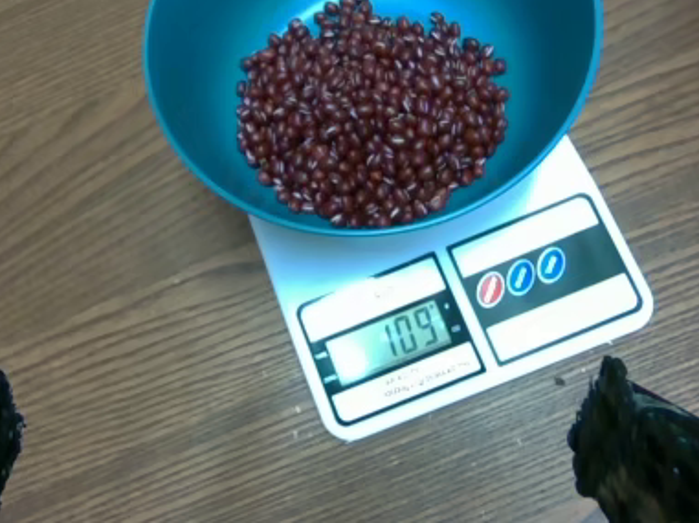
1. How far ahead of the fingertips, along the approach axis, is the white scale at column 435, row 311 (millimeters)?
144 millimeters
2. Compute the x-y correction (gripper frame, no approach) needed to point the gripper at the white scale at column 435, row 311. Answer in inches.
2.2 inches right and 3.6 inches down
